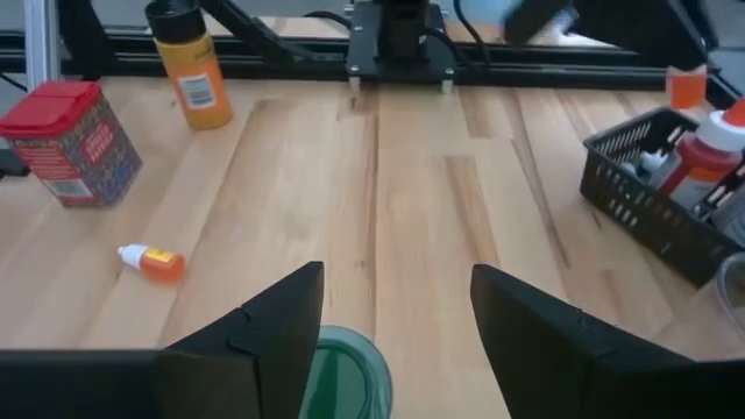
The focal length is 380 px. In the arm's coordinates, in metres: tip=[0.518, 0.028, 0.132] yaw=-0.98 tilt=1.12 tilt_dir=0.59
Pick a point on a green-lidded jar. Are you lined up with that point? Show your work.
Green-lidded jar: at (350, 385)
Where the gripper would land if lowered straight down: (385, 416)
Error right in the picture ≈ -0.016 m
Error up in the picture ≈ -0.018 m (as if seen from straight overhead; perspective puts the point's pixel above the landing spot)
Picture right, in the arm's axes = (cos(yaw), sin(yaw)) = (cos(-0.98), sin(-0.98)) = (0.557, -0.830)
Picture up, in the arm's axes = (-sin(yaw), cos(yaw)) = (0.830, 0.557)
Move = error right * picture right + error up * picture up = -0.016 * (0.557, -0.830) + (-0.018) * (0.830, 0.557) = (-0.024, 0.003) m
Target = tip + move = (0.518, 0.028) + (-0.024, 0.003) = (0.494, 0.031) m
Distance to move = sqrt((-0.024)^2 + 0.003^2) = 0.024 m
Lined up (within 0.02 m)? 0.024 >= 0.02, so no
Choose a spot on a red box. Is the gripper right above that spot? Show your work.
Red box: at (61, 128)
Where the gripper would land if lowered straight down: (385, 416)
Error right in the picture ≈ -0.223 m
Error up in the picture ≈ 0.156 m
Picture right, in the arm's axes = (cos(yaw), sin(yaw)) = (cos(-0.98), sin(-0.98)) = (0.557, -0.830)
Picture up, in the arm's axes = (-sin(yaw), cos(yaw)) = (0.830, 0.557)
Move = error right * picture right + error up * picture up = -0.223 * (0.557, -0.830) + 0.156 * (0.830, 0.557) = (0.005, 0.272) m
Target = tip + move = (0.518, 0.028) + (0.005, 0.272) = (0.523, 0.300) m
Distance to move = sqrt(0.005^2 + 0.272^2) = 0.272 m
Lined up (within 0.02 m)? 0.272 >= 0.02, so no
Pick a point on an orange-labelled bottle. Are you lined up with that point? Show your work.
Orange-labelled bottle: at (161, 263)
Where the gripper would land if lowered straight down: (385, 416)
Error right in the picture ≈ -0.152 m
Error up in the picture ≈ 0.089 m
Picture right, in the arm's axes = (cos(yaw), sin(yaw)) = (cos(-0.98), sin(-0.98)) = (0.557, -0.830)
Picture up, in the arm's axes = (-sin(yaw), cos(yaw)) = (0.830, 0.557)
Move = error right * picture right + error up * picture up = -0.152 * (0.557, -0.830) + 0.089 * (0.830, 0.557) = (-0.011, 0.176) m
Target = tip + move = (0.518, 0.028) + (-0.011, 0.176) = (0.507, 0.204) m
Distance to move = sqrt((-0.011)^2 + 0.176^2) = 0.176 m
Lined up (within 0.02 m)? 0.176 >= 0.02, so no
